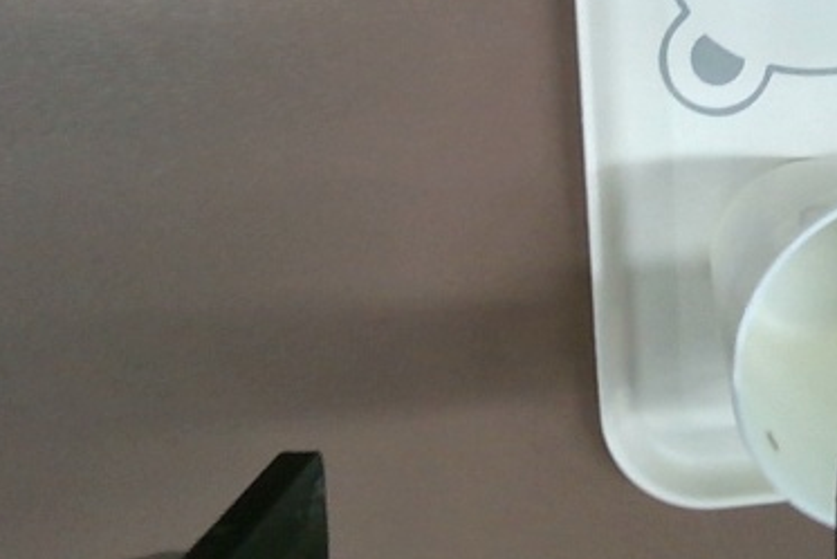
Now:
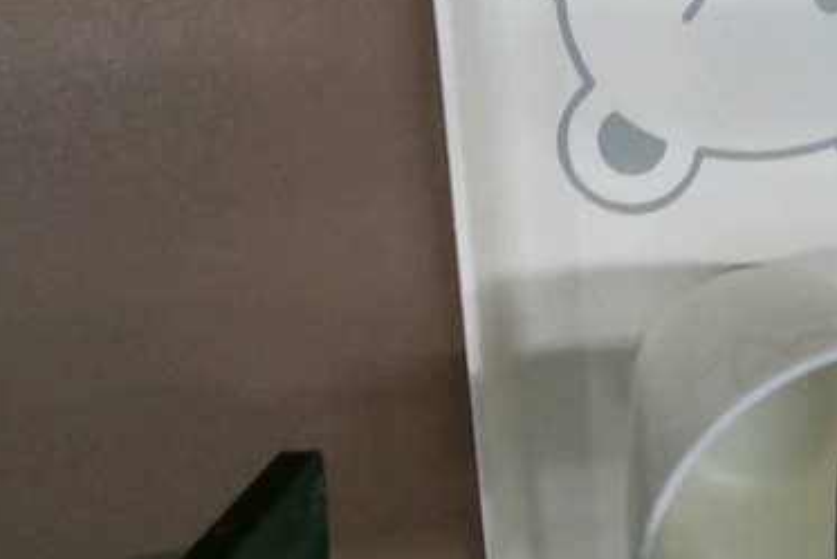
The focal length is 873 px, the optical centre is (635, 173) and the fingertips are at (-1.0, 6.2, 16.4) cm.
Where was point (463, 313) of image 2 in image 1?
[586, 189]
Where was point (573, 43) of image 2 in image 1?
out of view
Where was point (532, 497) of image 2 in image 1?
[632, 336]
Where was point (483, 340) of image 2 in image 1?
[600, 212]
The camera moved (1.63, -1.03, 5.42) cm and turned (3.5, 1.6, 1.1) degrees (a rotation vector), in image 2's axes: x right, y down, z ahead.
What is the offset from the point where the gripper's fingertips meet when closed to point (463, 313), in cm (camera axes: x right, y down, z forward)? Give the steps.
Match in image 1: (586, 189)
Lens distortion: small
Without the rotation = (586, 189) rotated by (-3.5, -1.6, -1.1) degrees = (562, 244)
Shift in x = 562 - 463 = 99 px
Pixels from centre = 562 - 635 = -73 px
Depth = (focal length · move right - pixels from centre · move ahead) / shift = (873 · 1.63 - (-73) · 5.42) / 99 = (1422.99 - (-395.66)) / 99 = 1818.65 / 99 = 18.4 cm
Right of the camera = (x - centre x) · depth / focal length = (463 - 635) · 18.4 / 873 = -3.6 cm
Down from the camera = (y - centre y) · depth / focal length = (313 - 173) · 18.4 / 873 = 3.0 cm
Offset = (right, down, depth) - fingertips = (-3.6, 3.0, 18.4) - (-1.0, 6.2, 16.4) = (-2.6, -3.2, 2.0) cm
Would the fingertips close on that exact spot? no
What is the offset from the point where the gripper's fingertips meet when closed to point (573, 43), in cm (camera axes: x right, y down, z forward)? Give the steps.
Match in image 1: out of view, so can't triangulate
Depth ≈ 18.7 cm
Right of the camera = (x - centre x) · depth / focal length = (573 - 635) · 18.7 / 873 = -1.3 cm
Down from the camera = (y - centre y) · depth / focal length = (43 - 173) · 18.7 / 873 = -2.8 cm
Offset = (right, down, depth) - fingertips = (-1.3, -2.8, 18.7) - (-1.0, 6.2, 16.4) = (-0.3, -9.0, 2.3) cm
Would the fingertips close on that exact spot? no
